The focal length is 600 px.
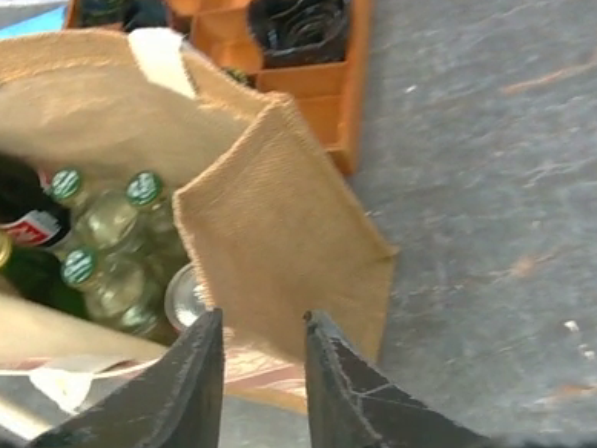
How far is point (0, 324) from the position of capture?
37.8 cm

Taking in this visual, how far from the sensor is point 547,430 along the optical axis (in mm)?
427

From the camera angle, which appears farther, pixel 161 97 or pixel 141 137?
pixel 141 137

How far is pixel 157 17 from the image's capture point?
62.3 cm

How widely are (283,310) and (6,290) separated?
222mm

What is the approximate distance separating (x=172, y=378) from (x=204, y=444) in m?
0.015

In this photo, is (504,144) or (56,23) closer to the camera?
(504,144)

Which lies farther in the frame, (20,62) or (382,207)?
(382,207)

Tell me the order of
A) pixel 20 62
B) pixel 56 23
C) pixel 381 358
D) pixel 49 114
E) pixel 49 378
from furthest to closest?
1. pixel 56 23
2. pixel 381 358
3. pixel 49 114
4. pixel 20 62
5. pixel 49 378

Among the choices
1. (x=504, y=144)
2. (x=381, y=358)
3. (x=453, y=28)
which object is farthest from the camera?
(x=453, y=28)

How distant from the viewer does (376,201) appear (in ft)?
1.769

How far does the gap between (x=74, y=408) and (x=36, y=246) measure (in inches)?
9.22

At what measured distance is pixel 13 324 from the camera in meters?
0.383

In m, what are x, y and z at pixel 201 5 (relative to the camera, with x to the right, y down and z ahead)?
(-0.104, -0.231, 0.646)

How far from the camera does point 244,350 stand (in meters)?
0.311

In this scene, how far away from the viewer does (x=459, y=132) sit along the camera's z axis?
0.545 meters

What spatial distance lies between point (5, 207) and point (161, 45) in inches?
8.20

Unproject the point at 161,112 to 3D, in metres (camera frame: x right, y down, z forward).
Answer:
(-0.094, -0.076, 0.412)

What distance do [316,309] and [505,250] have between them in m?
0.168

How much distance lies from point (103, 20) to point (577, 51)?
48.7cm

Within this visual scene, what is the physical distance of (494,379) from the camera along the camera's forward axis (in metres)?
0.451

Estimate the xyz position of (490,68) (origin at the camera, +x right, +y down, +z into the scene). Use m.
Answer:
(0.173, -0.141, 0.563)

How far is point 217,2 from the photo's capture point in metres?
0.676
